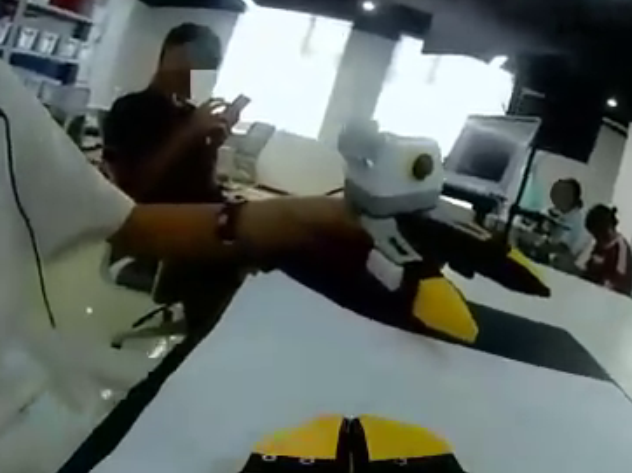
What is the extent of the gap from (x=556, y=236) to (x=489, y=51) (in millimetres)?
1781

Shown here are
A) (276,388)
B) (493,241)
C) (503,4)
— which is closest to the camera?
(276,388)

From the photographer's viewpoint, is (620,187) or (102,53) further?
(102,53)

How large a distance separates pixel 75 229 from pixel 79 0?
485.5 centimetres

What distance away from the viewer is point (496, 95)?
4062mm

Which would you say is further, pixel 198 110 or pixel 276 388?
pixel 198 110

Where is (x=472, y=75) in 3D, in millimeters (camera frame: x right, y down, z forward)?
(1961, -2091, 4110)

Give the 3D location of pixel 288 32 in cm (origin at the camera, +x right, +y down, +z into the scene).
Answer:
(-41.6, -275.9, 443.7)

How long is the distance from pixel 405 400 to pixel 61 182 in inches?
16.91

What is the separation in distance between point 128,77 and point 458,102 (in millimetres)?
4750

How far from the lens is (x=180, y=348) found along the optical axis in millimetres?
158

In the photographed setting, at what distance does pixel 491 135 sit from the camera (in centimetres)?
97.7

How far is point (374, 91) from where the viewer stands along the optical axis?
4.429 metres

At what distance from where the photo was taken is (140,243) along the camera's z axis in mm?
437

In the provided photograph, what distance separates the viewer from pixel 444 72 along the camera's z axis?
13.757ft

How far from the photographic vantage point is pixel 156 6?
14.695ft

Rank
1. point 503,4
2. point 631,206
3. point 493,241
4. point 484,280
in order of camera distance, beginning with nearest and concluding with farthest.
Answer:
point 493,241 < point 484,280 < point 503,4 < point 631,206

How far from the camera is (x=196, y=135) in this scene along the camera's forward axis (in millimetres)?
1045

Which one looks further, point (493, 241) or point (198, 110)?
point (198, 110)

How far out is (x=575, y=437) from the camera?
0.150 m

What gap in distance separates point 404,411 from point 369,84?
4772mm

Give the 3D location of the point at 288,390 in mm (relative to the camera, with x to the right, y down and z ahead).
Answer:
(-13, 68, 153)

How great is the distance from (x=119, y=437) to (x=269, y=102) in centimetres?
493.8
